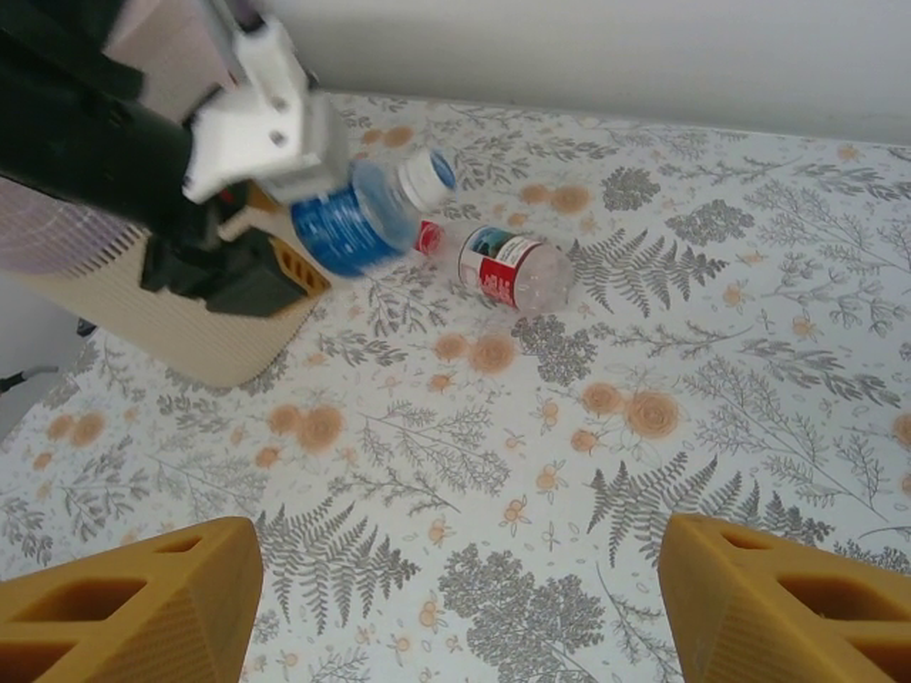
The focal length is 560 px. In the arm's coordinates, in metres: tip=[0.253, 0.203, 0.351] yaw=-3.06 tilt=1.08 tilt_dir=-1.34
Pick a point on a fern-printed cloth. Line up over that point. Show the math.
Fern-printed cloth: pixel (470, 470)
Spot straight below the gripper: (600, 673)
Offset right in the picture ≈ -0.083 m
Offset up in the picture ≈ 0.146 m
Picture right, in the arm's axes = (cos(yaw), sin(yaw)) = (cos(-3.06), sin(-3.06)) = (-0.997, -0.082)
Picture up, in the arm's axes = (-sin(yaw), cos(yaw)) = (0.082, -0.997)
Move = offset right × picture right + offset up × picture up = -0.083 × (-0.997, -0.082) + 0.146 × (0.082, -0.997) = (0.095, -0.139) m
New position = tip + move = (0.253, 0.203) + (0.095, -0.139) = (0.348, 0.064) m
Distance to move = √(0.095² + (-0.139)²) = 0.168 m
Lined up before the move (within 0.02 m)? 0.168 ≥ 0.02, so no
